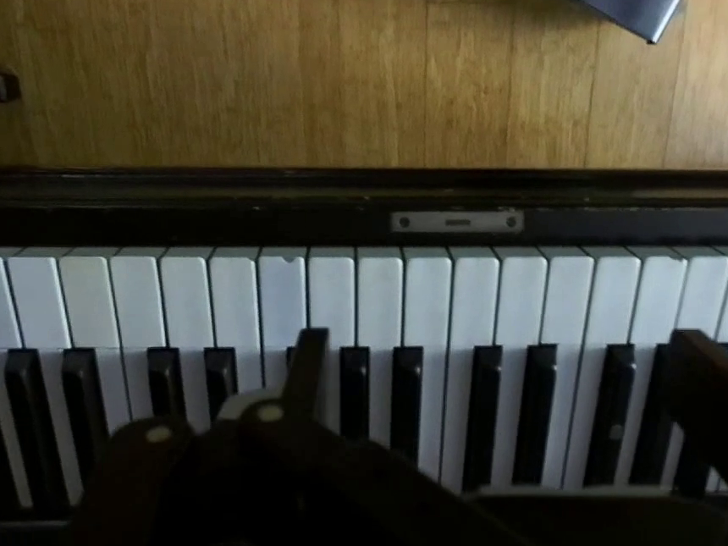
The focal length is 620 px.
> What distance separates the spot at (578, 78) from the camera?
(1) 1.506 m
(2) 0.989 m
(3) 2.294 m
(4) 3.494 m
(2)
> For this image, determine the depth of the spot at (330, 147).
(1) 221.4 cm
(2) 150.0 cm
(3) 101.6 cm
(3)
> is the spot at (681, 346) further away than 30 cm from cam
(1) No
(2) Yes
(1)
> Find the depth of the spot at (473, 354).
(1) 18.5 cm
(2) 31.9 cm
(2)
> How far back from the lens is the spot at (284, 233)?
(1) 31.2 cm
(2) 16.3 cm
(1)
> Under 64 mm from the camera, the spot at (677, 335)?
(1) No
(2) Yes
(1)
